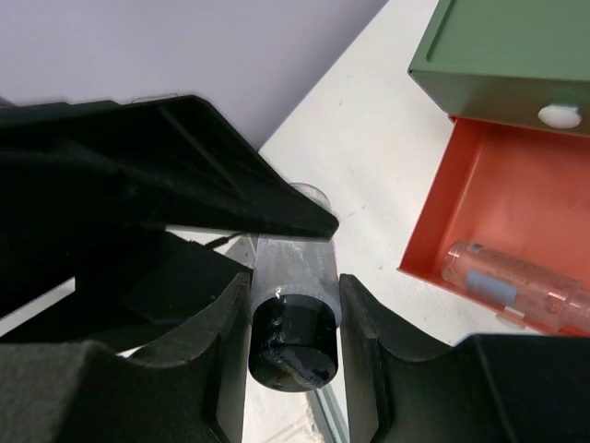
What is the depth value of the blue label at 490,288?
11.3 inches

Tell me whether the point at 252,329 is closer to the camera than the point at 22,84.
yes

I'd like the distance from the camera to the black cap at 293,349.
4.0 inches

